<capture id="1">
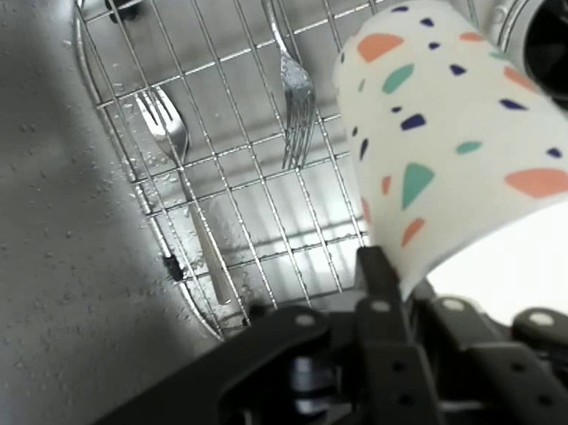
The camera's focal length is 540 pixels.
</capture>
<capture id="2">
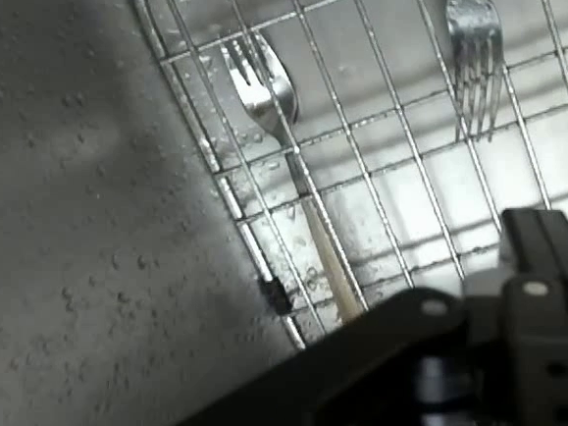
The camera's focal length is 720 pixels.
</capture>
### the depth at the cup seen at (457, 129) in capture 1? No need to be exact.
0.15 m

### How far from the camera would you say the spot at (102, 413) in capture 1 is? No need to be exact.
0.35 m

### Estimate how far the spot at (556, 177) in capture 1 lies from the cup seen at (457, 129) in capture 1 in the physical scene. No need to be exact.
0.03 m

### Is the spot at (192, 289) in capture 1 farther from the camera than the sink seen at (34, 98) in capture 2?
Yes

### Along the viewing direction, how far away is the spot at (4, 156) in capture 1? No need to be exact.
0.33 m

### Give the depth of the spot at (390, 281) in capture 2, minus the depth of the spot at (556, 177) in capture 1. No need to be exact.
0.27 m

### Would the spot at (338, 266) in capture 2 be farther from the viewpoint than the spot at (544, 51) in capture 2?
Yes

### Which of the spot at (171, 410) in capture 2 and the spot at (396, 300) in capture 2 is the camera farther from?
The spot at (171, 410) in capture 2

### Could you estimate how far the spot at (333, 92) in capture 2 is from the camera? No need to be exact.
0.35 m

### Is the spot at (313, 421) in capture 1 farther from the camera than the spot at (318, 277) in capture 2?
No

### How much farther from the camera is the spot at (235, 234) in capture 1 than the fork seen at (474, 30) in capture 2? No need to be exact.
0.10 m

